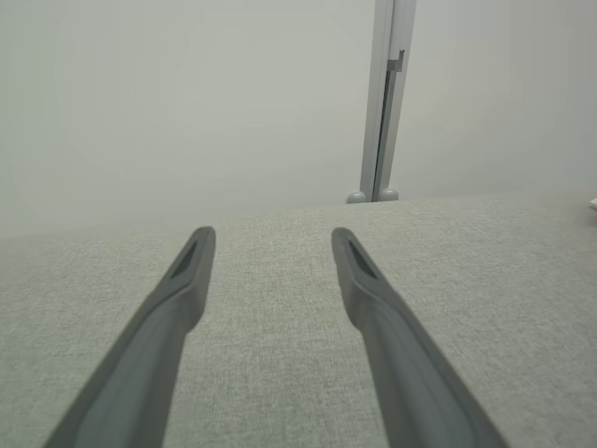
[request] Give me the depth of the pale wall at pixel <135, 93>. Measure in m. Format: JSON
[reply] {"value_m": 0.493}
[request] What is the direct line distance between the spot at <136, 366> and the spot at <538, 420> (m)? Format: JSON
[reply] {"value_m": 0.165}
[request] Give me the range from the camera to the spot at <538, 420>. Measure in m. Format: JSON
[reply] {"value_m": 0.133}
[request] Let me check the distance from the pale wall at pixel <135, 93> to the grey metal post at pixel <387, 125>. Measure in m. Format: JSON
[reply] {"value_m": 0.456}
[request] Quick one: how much further out is the spot at <83, 98> than the spot at <444, 219> (m)? Format: JSON
[reply] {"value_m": 0.191}
[request] What's the distance to the grey metal post at pixel <387, 125> from the camera position (m)? Format: JSON
[reply] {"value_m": 0.586}
[request] Compute the depth of the spot at <21, 106> in camera coordinates. Measure in m. Format: JSON
[reply] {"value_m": 0.479}
